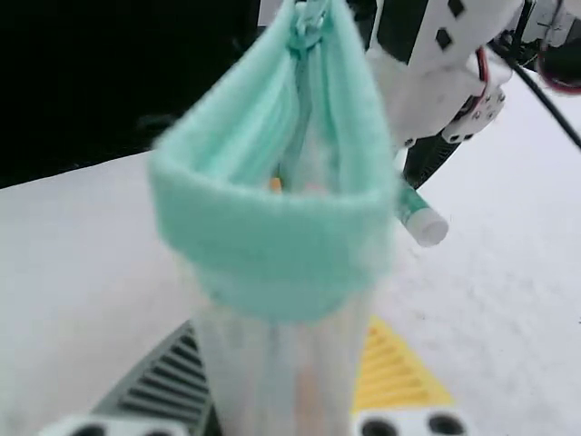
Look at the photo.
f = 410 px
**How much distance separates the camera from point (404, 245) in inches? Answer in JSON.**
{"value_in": 13.1}

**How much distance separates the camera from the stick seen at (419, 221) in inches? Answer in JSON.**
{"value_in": 8.7}

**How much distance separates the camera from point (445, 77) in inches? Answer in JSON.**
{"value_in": 7.2}

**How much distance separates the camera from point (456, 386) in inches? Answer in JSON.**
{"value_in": 9.3}

